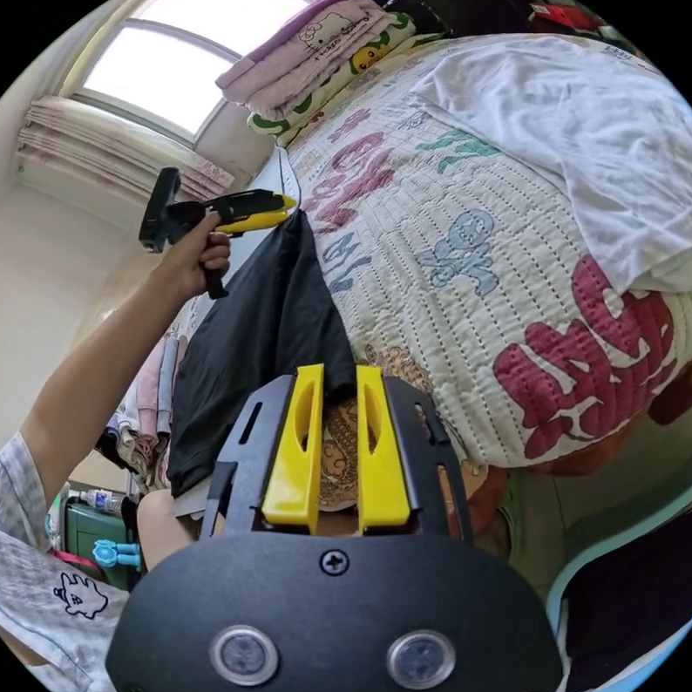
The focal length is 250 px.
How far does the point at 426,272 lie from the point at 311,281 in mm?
197

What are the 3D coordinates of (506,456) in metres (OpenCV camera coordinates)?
(0.148, 0.095, 0.183)

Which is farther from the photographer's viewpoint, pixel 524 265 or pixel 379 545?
pixel 524 265

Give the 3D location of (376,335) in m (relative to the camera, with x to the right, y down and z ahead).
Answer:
(0.035, -0.012, 0.275)

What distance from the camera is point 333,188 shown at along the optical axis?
1.688 ft

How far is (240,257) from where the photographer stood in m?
0.764

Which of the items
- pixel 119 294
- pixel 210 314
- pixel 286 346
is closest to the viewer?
pixel 286 346

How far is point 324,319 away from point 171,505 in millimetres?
693

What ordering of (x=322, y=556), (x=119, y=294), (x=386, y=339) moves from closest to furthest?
(x=322, y=556) < (x=386, y=339) < (x=119, y=294)

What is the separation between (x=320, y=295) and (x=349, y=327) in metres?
0.090

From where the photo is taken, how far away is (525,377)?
173mm

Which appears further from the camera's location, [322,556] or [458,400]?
[458,400]

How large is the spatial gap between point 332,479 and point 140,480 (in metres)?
1.394

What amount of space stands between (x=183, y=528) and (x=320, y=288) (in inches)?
27.61

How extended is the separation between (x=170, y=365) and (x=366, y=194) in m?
1.098

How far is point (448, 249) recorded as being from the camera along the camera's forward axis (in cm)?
25.2

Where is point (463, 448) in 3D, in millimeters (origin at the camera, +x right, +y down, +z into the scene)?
(105, 87, 192)

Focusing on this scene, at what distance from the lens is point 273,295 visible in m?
0.403

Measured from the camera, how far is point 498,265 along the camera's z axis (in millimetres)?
209

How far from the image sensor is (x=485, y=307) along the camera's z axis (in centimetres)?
20.8

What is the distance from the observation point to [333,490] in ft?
0.844

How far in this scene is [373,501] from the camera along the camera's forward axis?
0.060 meters

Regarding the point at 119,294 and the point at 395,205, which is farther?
the point at 119,294
